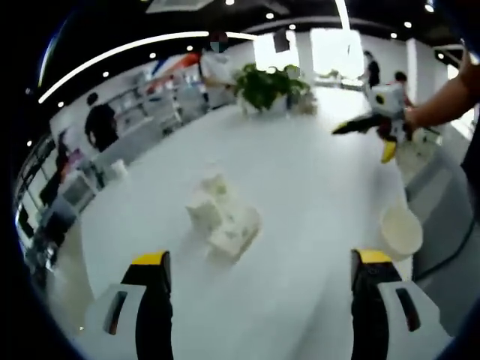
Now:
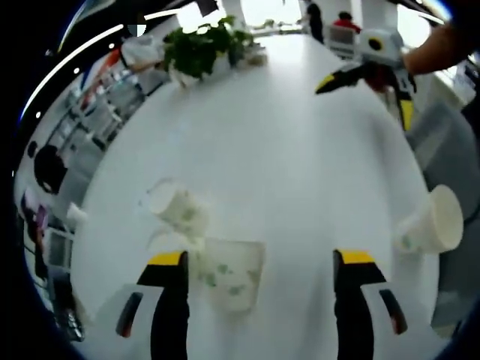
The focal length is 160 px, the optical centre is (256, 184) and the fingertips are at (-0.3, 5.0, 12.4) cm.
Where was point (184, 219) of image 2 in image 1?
[218, 192]
